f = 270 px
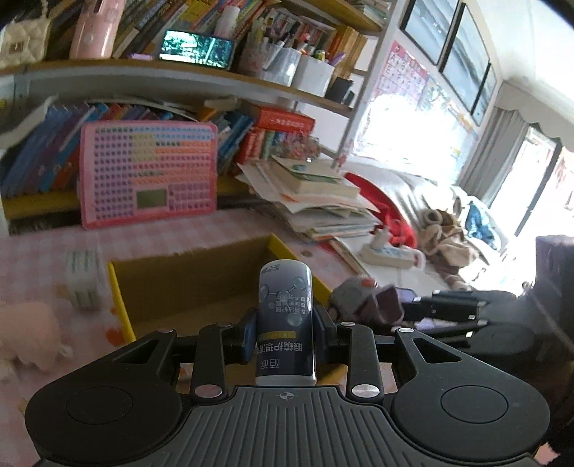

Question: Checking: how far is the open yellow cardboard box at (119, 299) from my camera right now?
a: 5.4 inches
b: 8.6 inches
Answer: b

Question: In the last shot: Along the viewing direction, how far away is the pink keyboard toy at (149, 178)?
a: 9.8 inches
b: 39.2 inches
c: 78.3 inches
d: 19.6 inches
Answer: d

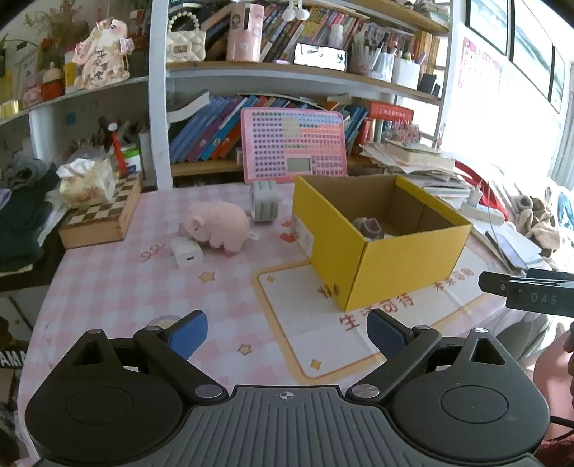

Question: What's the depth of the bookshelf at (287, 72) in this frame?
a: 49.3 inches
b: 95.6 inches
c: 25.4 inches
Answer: c

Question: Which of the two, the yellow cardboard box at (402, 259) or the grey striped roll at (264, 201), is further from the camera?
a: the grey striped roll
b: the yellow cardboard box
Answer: a

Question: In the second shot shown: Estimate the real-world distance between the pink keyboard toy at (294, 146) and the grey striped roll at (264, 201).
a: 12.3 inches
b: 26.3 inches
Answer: a

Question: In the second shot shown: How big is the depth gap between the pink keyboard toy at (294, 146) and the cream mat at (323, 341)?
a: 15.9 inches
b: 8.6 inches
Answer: a

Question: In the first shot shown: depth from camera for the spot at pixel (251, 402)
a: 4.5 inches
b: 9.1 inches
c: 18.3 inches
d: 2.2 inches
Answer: d

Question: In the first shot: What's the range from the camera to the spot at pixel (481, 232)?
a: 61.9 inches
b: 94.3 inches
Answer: b

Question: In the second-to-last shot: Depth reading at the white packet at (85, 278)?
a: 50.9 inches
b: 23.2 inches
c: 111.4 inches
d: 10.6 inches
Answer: d

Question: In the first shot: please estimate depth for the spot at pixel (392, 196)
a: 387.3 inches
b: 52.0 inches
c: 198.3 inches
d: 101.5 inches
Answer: b

